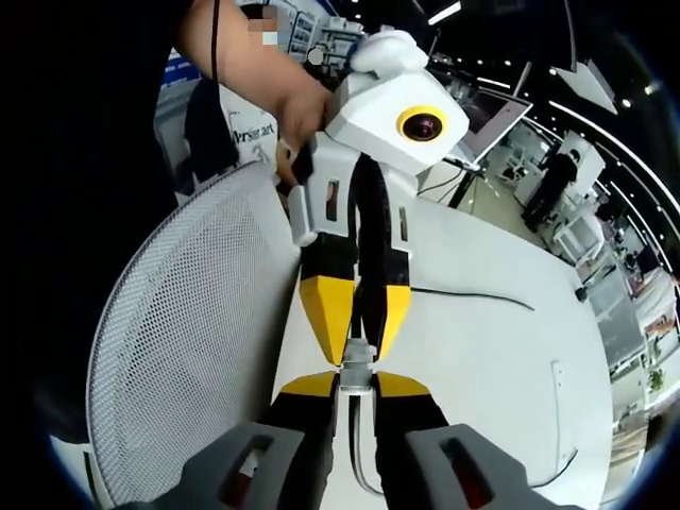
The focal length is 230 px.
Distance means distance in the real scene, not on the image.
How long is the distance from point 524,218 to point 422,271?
11.827ft

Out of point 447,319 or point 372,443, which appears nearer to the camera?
point 372,443

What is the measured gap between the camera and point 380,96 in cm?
8.5

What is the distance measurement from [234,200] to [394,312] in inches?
8.12

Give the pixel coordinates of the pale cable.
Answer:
(356, 445)

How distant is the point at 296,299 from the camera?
309 millimetres

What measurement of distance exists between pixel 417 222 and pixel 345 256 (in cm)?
41.5

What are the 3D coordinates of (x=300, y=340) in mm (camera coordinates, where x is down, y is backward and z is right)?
(98, -272, -62)

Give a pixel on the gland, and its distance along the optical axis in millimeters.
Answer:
[358, 356], 110 millimeters

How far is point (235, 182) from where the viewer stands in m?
0.216

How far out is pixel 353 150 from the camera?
0.396ft

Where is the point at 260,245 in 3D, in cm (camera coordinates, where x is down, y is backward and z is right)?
(-2.3, -27.5, -11.3)

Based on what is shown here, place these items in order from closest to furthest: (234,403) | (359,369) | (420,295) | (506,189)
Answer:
(359,369)
(234,403)
(420,295)
(506,189)

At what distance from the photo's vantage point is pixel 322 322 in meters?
0.111

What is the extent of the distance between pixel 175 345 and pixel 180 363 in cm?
1.8

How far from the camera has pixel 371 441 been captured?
8.10 inches

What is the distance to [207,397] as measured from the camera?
167 mm

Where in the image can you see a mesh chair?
(181, 350)

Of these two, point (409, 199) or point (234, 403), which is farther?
point (234, 403)

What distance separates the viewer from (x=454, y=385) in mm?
271
